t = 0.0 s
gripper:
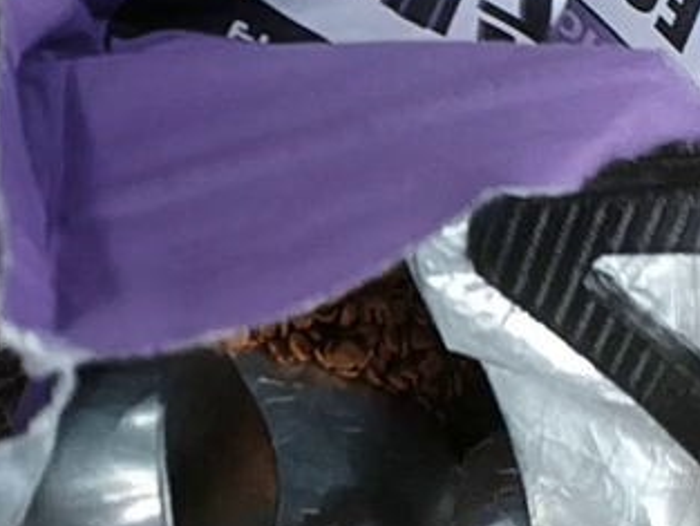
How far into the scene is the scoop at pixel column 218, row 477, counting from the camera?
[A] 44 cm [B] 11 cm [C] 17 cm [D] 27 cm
B

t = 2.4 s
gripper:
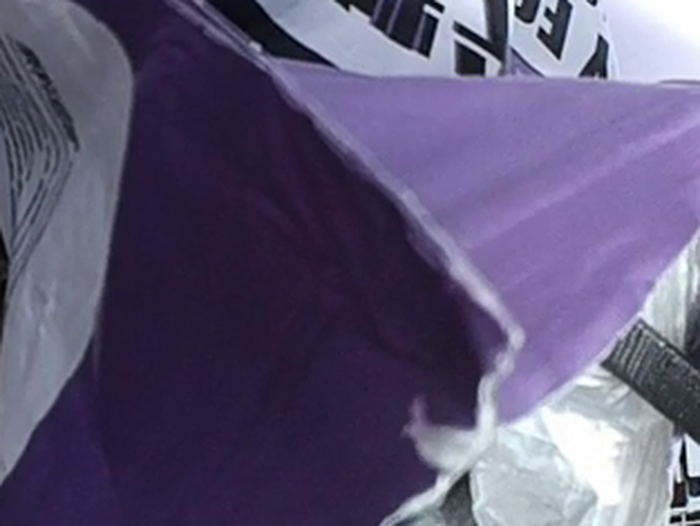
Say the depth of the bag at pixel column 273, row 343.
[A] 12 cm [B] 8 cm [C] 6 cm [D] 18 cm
C

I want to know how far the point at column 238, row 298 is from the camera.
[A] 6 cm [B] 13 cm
A

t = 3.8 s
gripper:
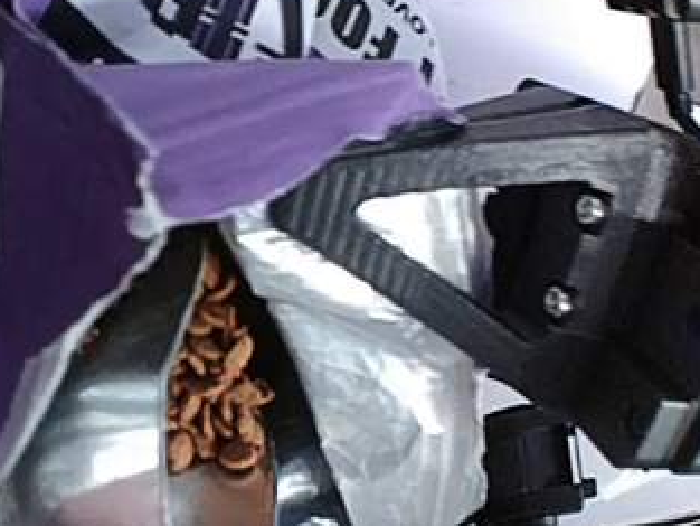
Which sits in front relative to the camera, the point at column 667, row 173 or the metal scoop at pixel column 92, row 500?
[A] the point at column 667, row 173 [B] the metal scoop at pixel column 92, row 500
B

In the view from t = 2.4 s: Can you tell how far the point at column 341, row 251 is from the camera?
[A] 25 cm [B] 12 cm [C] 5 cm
C

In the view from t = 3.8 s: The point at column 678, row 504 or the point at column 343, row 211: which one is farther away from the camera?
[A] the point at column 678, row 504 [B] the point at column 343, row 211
A

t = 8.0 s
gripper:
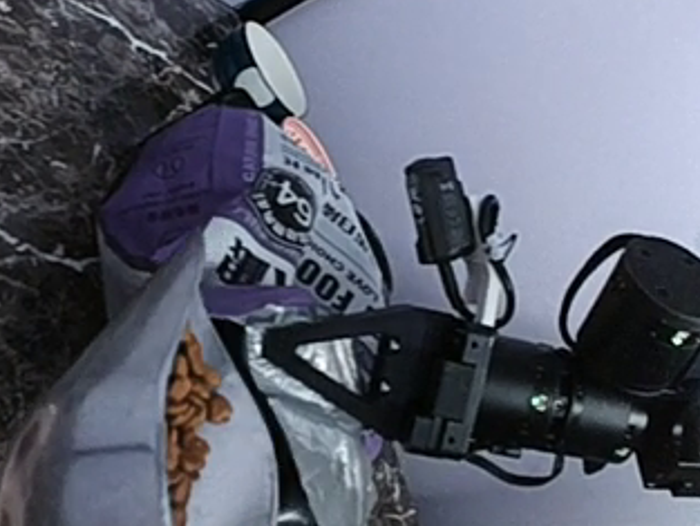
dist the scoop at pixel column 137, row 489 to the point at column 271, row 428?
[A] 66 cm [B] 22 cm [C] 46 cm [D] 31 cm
D

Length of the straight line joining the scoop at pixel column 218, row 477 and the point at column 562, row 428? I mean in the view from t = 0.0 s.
7 cm

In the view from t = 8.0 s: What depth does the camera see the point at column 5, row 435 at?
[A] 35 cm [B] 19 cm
A

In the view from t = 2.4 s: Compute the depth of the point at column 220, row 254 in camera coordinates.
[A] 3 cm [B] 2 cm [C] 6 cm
C

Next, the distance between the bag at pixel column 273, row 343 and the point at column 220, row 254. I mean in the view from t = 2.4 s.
1 cm

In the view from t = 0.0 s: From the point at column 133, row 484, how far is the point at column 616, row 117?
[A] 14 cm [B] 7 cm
B

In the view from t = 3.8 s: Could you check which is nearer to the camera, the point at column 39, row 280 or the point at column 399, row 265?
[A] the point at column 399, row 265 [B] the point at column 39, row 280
B

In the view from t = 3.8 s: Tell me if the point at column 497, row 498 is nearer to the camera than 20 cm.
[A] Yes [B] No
B

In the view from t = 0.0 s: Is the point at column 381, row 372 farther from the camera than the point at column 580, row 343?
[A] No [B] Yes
B

